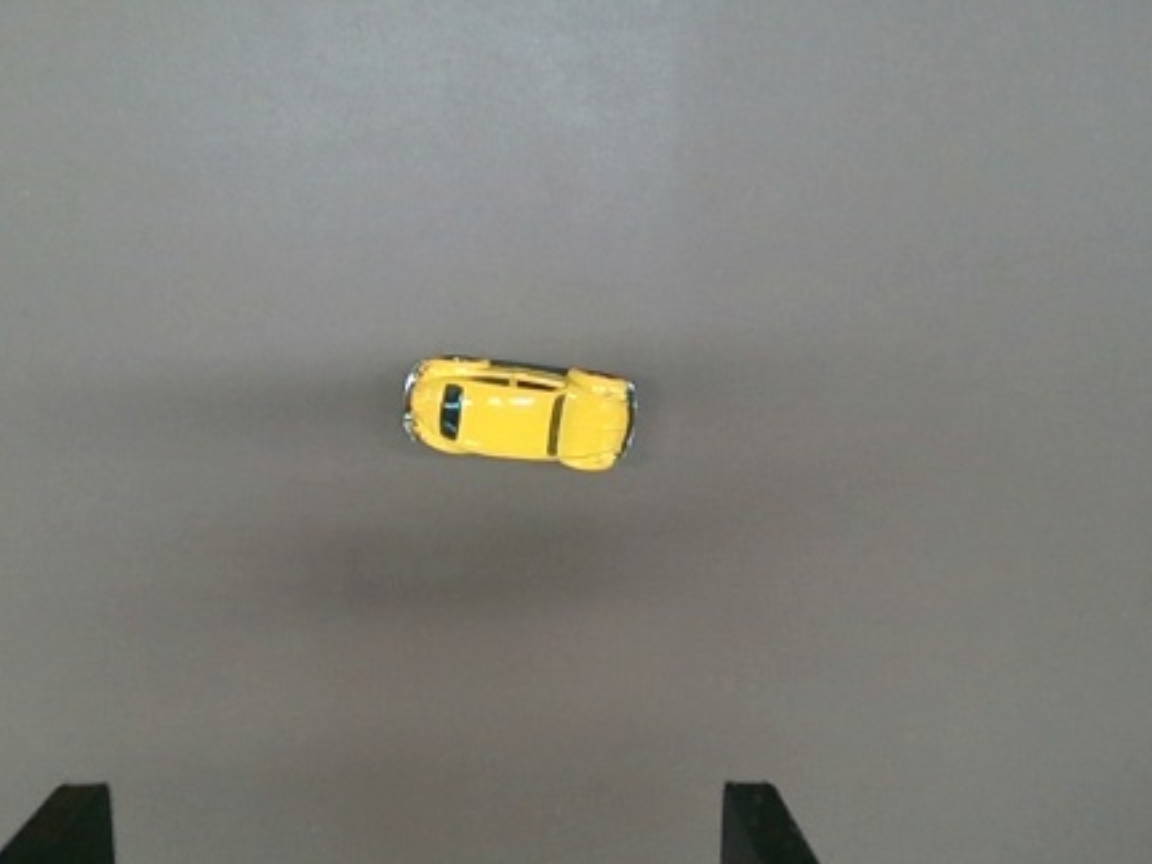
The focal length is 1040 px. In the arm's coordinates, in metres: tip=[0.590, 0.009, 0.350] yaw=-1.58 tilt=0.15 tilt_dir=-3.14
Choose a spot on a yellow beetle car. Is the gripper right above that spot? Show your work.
Yellow beetle car: pixel (518, 414)
Where the gripper would land: (461, 380)
Gap right in the picture ≈ 0.026 m
Gap up in the picture ≈ -0.016 m
Picture right, in the arm's axes = (cos(yaw), sin(yaw)) = (cos(-1.58), sin(-1.58)) = (-0.009, -1.000)
Picture up, in the arm's axes = (-sin(yaw), cos(yaw)) = (1.000, -0.009)
Move = gap right · picture right + gap up · picture up = 0.026 · (-0.009, -1.000) + (-0.016) · (1.000, -0.009) = (-0.016, -0.026) m
Goal = tip + move = (0.590, 0.009) + (-0.016, -0.026) = (0.574, -0.017) m
Distance to move = √((-0.016)² + (-0.026)²) = 0.031 m
Lined up (within 0.02 m)? 0.031 ≥ 0.02, so no
